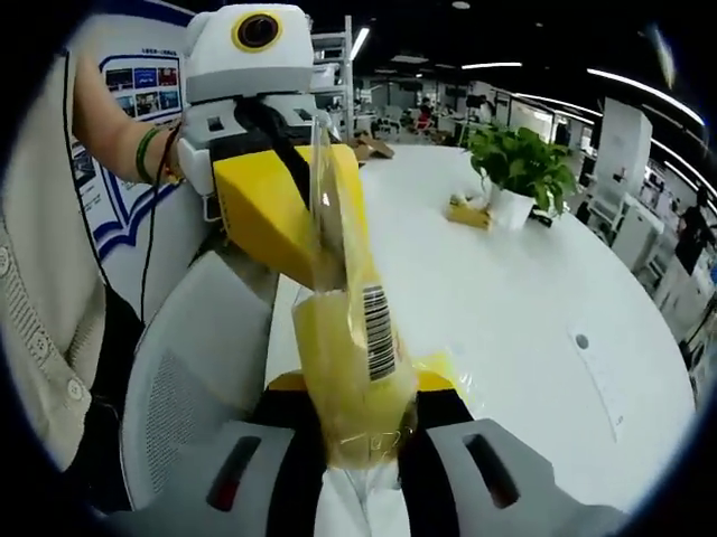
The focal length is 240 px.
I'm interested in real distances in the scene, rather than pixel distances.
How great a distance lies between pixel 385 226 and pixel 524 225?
0.487 metres

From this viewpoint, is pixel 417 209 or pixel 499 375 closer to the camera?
pixel 499 375

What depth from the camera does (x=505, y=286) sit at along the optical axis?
1.467 ft

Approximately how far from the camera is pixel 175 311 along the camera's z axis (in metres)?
0.240

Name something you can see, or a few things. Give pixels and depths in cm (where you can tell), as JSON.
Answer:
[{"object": "potted plant", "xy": [518, 163], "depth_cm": 44.8}, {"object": "yellow silicone block", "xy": [350, 375], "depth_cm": 5.9}, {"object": "white mesh chair", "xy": [185, 386]}, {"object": "white table", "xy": [538, 280], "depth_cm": 45.5}, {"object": "barcode label", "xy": [378, 331]}]

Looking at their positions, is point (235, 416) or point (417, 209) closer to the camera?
point (235, 416)

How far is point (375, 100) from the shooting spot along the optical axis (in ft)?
15.629

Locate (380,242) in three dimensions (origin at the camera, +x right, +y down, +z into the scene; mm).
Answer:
(50, -56, 587)

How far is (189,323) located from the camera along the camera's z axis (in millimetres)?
254

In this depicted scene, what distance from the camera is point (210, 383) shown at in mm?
248

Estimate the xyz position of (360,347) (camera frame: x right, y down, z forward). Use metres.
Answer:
(0.000, 0.021, 0.058)

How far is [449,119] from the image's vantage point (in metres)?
4.593

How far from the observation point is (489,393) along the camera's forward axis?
0.911 feet

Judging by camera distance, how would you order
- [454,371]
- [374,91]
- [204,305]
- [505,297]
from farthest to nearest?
[374,91] → [505,297] → [454,371] → [204,305]

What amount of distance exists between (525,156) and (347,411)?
0.687 meters

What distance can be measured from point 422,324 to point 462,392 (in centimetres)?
13.8

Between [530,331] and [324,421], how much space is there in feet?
1.468

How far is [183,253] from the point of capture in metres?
1.585
